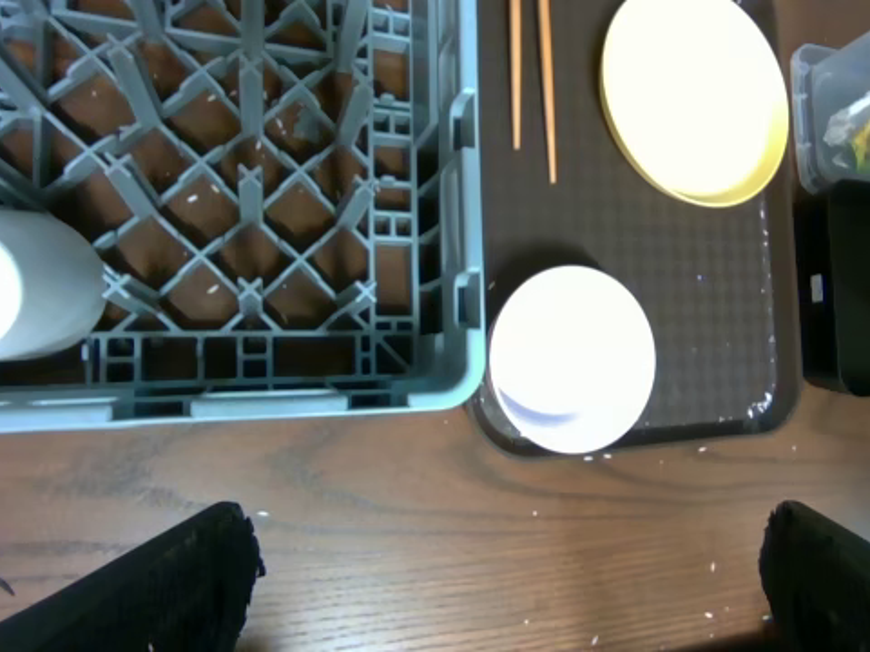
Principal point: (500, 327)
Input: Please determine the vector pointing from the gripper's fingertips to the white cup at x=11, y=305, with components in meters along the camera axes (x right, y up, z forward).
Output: [-0.189, 0.042, 0.131]
